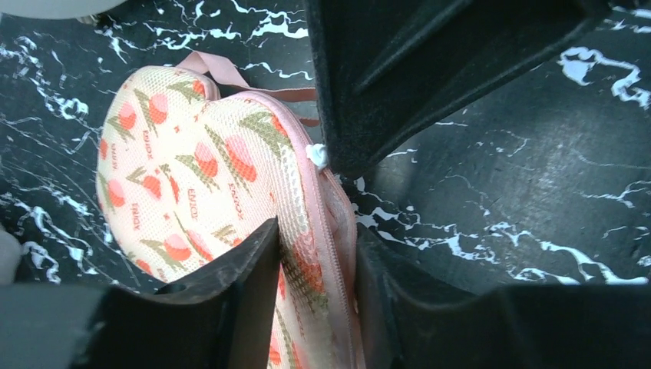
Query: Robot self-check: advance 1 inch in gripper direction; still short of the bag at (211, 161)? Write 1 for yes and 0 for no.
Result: 1
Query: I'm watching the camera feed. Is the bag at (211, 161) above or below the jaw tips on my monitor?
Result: above
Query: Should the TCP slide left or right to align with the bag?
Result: left
